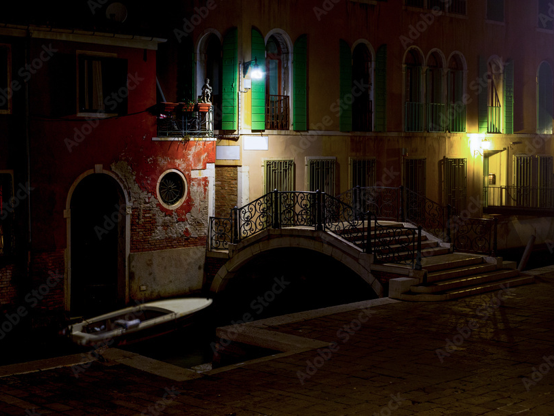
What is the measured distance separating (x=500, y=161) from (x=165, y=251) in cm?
1259

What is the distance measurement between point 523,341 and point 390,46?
12.9m

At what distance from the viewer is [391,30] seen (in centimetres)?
2152

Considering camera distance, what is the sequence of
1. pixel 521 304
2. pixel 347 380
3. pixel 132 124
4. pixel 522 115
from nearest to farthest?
1. pixel 347 380
2. pixel 521 304
3. pixel 132 124
4. pixel 522 115

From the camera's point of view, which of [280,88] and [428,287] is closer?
[428,287]

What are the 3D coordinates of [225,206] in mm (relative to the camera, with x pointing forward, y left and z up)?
(19151, 1345, 44)

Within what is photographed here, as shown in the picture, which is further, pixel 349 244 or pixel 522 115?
pixel 522 115

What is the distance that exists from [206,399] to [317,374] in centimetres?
151

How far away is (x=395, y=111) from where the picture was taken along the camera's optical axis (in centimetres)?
2171

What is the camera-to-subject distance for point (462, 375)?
8.70 metres

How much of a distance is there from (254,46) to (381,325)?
977 centimetres

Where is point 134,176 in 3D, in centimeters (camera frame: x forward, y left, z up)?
(1746, 337, 75)

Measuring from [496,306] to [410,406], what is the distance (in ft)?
18.8

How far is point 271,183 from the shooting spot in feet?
63.1

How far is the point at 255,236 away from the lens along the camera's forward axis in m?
17.6

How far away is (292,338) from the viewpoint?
10522 millimetres

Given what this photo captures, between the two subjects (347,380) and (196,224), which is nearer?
(347,380)

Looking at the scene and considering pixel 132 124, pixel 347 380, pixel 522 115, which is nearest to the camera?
pixel 347 380

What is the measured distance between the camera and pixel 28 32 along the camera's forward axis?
15.6 meters

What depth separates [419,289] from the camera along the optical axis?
13.6m

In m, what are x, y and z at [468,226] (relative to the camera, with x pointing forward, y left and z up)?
(23.56, -6.13, -0.57)

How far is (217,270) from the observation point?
18.8 m

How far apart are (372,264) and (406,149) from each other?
7.94 m
